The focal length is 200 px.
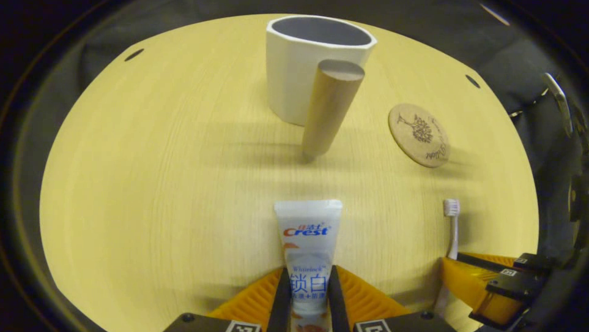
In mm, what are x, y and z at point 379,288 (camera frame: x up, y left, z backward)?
(-119, -73, -126)

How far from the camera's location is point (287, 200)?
0.504 feet

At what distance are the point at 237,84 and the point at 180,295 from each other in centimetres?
24.9

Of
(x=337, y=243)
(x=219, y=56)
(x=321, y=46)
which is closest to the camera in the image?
(x=321, y=46)

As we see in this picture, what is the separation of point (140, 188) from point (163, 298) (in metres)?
0.121

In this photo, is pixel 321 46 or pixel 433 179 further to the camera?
pixel 433 179

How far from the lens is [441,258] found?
13.6 centimetres

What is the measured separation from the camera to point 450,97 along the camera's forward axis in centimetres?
24.2

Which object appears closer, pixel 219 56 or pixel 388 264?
pixel 388 264

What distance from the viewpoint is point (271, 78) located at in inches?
5.83

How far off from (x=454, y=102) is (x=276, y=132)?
30.8 centimetres

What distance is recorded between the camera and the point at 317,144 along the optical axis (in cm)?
14.4

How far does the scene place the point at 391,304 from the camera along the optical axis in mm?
70

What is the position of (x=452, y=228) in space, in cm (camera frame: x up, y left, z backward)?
(-6.9, -16.8, -14.8)

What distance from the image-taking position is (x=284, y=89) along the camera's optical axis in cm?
15.0

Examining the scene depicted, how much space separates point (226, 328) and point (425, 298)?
0.624 feet

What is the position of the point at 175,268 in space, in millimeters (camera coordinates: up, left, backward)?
(-93, 104, -122)

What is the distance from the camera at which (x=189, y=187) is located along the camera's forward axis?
0.152m

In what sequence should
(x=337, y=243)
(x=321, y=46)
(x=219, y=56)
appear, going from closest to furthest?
(x=321, y=46) < (x=337, y=243) < (x=219, y=56)

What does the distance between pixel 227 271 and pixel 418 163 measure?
8.47 inches

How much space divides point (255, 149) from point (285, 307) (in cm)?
13.9

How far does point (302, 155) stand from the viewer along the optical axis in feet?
0.559
